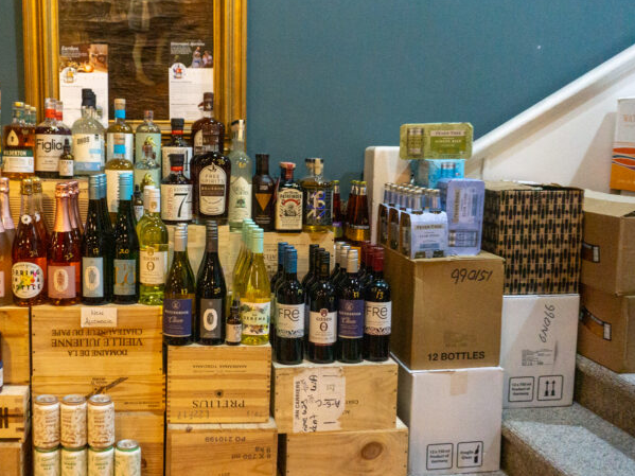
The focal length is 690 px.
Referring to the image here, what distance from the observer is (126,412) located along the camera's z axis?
82.0 inches

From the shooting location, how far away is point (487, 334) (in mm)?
2394

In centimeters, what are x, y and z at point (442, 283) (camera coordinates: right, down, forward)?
(41, 15, 233)

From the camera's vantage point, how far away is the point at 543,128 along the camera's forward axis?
9.76ft

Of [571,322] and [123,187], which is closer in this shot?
[123,187]

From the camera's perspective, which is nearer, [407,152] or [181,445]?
[181,445]

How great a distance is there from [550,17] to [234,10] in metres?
1.33

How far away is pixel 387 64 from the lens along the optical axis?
2.86 meters

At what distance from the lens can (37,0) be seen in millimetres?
2491

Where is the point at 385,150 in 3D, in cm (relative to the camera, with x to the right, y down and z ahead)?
(26, -34, 274)

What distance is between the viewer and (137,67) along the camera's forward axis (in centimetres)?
262

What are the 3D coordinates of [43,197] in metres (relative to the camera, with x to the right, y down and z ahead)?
(-0.89, -0.13, 2.13)

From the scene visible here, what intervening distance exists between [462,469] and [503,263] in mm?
713

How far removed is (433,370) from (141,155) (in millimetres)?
1273

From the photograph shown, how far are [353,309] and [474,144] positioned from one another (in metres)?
1.07

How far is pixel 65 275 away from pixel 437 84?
1724mm

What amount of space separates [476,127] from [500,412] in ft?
3.94

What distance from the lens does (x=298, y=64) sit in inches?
109

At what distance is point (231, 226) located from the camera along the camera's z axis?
231cm

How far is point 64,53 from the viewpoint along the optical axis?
2543 millimetres

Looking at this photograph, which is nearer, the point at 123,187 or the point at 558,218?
the point at 123,187
